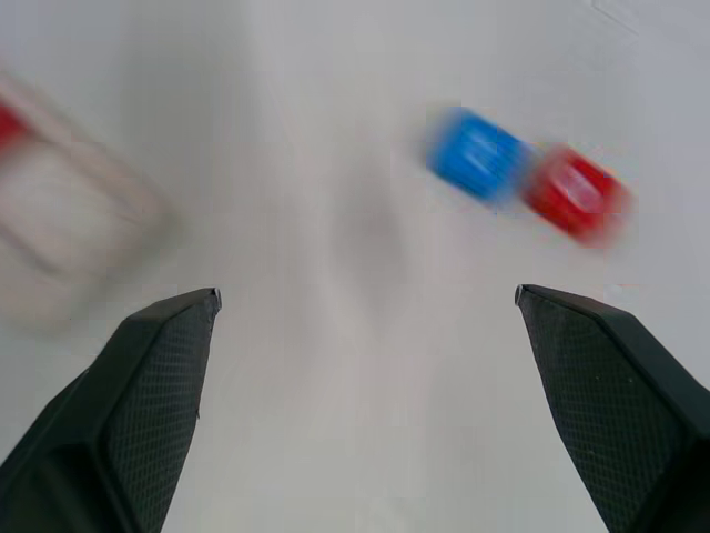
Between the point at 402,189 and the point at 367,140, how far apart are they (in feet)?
0.097

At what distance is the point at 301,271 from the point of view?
0.176m

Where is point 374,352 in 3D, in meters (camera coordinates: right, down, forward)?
(0.010, 0.033, 0.166)

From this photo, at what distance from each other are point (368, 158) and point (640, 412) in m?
0.157

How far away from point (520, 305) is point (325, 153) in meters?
0.123

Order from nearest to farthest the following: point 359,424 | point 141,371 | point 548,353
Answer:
point 141,371, point 548,353, point 359,424

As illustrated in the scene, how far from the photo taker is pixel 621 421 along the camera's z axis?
6.6cm

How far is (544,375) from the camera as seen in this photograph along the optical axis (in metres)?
0.092

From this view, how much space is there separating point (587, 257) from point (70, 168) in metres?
0.221

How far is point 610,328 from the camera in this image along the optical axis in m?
0.071

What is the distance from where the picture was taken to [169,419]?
0.073 metres

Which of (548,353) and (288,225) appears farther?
(288,225)

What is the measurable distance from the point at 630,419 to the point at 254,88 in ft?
0.657

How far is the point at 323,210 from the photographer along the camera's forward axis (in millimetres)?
187

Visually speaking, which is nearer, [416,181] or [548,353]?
[548,353]

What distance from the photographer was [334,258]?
0.180 metres

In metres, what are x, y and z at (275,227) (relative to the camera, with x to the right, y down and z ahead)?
(-0.030, -0.016, 0.182)

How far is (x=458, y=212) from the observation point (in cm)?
19.0

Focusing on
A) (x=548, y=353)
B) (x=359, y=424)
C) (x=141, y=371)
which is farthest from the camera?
(x=359, y=424)

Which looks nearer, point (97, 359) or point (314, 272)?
point (97, 359)

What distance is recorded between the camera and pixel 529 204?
19.3 centimetres

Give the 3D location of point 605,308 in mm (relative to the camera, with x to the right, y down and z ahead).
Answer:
(46, 8, 78)
